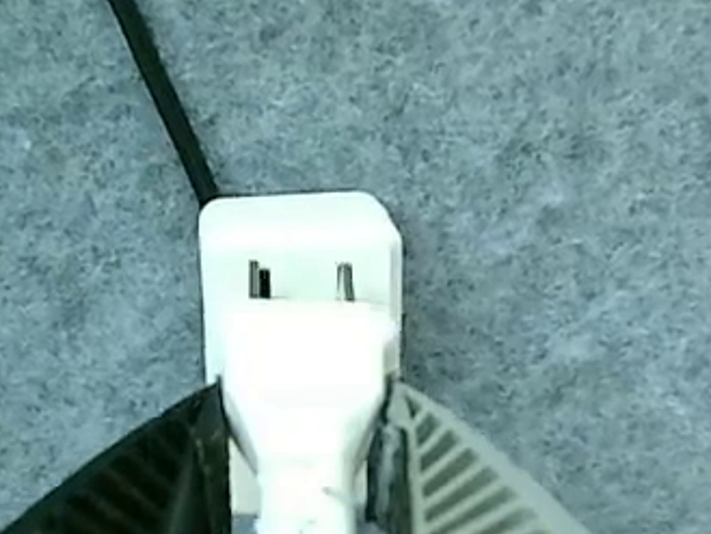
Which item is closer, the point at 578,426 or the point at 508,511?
the point at 508,511

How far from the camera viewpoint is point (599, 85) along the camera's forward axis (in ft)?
0.517

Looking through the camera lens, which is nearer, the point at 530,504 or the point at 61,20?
the point at 530,504

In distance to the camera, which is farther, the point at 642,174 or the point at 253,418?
the point at 642,174

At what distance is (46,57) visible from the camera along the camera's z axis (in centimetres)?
15.9

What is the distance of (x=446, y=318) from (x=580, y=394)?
1.04 inches

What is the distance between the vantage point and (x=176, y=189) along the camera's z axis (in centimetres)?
16.4

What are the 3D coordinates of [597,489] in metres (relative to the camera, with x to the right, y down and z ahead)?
(0.042, 0.039, 0.172)

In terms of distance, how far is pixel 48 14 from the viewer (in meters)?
0.158

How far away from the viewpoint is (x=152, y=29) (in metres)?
0.158

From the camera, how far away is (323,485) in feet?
0.386

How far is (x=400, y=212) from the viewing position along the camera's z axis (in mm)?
163

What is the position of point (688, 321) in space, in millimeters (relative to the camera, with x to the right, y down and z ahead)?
(55, 9, 165)

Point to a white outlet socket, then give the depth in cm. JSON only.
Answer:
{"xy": [301, 277], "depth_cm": 14.6}

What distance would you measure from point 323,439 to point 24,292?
0.074 metres

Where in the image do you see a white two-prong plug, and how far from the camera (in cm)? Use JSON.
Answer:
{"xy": [301, 506], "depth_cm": 11.6}

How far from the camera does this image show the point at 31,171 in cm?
16.3

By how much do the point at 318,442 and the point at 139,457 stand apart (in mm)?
22

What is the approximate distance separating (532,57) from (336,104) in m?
0.032
